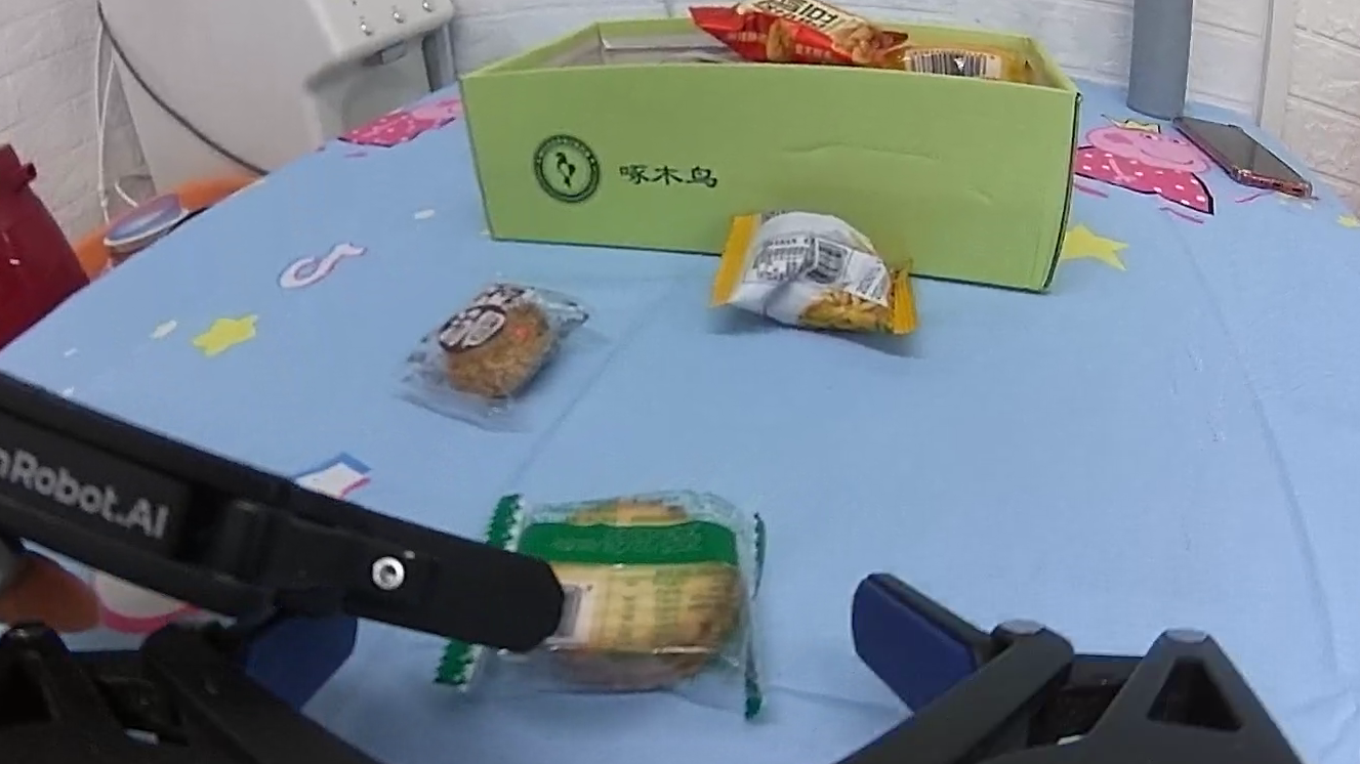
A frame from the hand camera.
A robot must accept the correct claim about distance to the camera. Which does it accept: the phone at [1244, 158] is nearer or the yellow packet at [800, 268] is nearer?

the yellow packet is nearer

Would the yellow packet at [800, 268] need a longer hook than the phone at [1244, 158] to pull it in to the camera?

no

Which would be the incorrect pick if the instruction was 'take the one on the left in this view', the yellow packet at [800, 268] or the phone at [1244, 158]?

the phone

